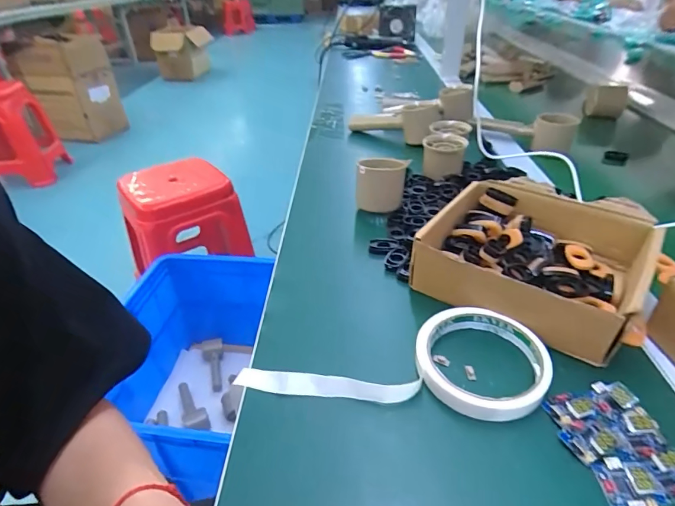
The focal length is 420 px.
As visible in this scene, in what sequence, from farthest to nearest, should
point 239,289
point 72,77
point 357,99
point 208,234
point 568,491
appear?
point 72,77 > point 208,234 > point 239,289 > point 357,99 > point 568,491

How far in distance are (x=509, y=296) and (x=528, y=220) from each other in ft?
0.385

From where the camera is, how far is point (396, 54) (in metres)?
1.194

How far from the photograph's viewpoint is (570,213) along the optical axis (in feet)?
1.286

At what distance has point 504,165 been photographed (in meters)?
0.550

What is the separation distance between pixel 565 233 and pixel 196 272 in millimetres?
891

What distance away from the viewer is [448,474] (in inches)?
10.68

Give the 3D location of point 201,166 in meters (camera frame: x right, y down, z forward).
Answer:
(-0.389, -0.246, 1.185)

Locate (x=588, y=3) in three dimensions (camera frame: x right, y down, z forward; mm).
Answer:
(1009, -1004, 1670)

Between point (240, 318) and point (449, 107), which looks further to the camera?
point (240, 318)

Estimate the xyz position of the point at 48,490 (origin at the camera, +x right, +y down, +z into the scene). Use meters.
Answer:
(-0.190, 0.157, 0.273)

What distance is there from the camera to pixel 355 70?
1.229m

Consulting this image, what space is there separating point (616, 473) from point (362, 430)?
0.152 metres

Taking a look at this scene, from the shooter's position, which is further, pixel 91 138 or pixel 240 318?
pixel 91 138

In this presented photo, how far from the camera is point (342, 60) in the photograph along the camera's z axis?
1.257 metres

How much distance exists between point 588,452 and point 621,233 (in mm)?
207

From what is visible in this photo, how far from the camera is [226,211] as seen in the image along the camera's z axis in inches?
44.60

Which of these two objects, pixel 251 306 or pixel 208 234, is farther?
pixel 208 234

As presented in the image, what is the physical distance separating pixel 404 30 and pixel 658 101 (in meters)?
0.714

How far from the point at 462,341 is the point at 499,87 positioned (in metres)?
0.834

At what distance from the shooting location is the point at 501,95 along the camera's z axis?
3.206ft

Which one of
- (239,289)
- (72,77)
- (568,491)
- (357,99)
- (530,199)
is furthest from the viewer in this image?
(72,77)

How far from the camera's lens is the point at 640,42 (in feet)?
4.135
